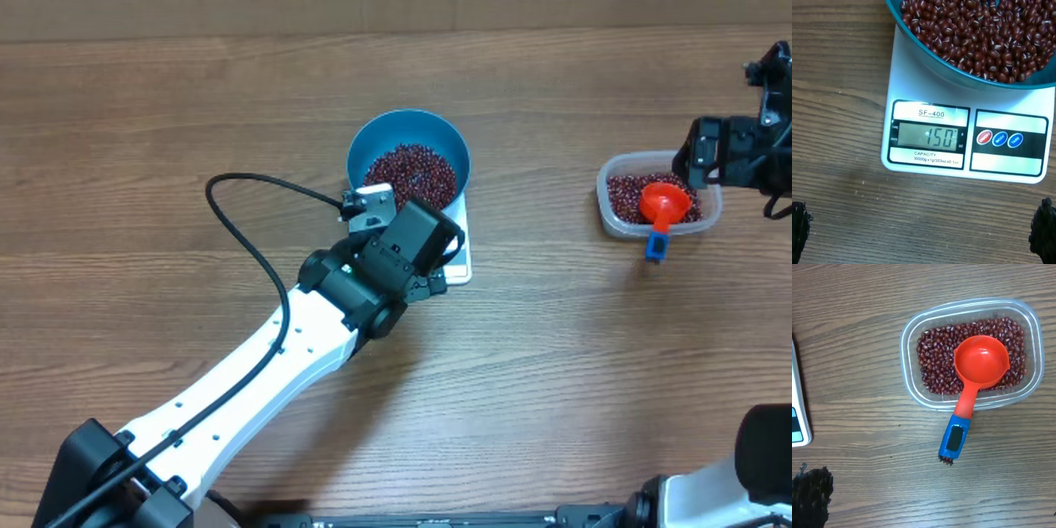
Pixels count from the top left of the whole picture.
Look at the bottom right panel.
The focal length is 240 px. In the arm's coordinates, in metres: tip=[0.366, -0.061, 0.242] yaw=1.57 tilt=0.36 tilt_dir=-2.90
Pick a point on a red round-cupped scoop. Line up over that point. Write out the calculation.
Red round-cupped scoop: at (979, 363)
Going straight down, the gripper lands at: (964, 414)
Error right in the image ≈ 0.016 m
Error up in the image ≈ 0.057 m
Image right, in the arm's axes = (cos(yaw), sin(yaw)) = (cos(1.57), sin(1.57)) = (0.001, 1.000)
Image up, in the arm's axes = (-sin(yaw), cos(yaw)) = (-1.000, 0.001)
Move = error right × image right + error up × image up = 0.016 × (0.001, 1.000) + 0.057 × (-1.000, 0.001) = (-0.057, 0.016) m
New position = tip + move = (0.366, -0.061) + (-0.057, 0.016) = (0.309, -0.045) m
Length of the move = √((-0.057)² + 0.016²) = 0.059 m
Lined up to begin with (within 0.02 m)? 0.059 ≥ 0.02, so no
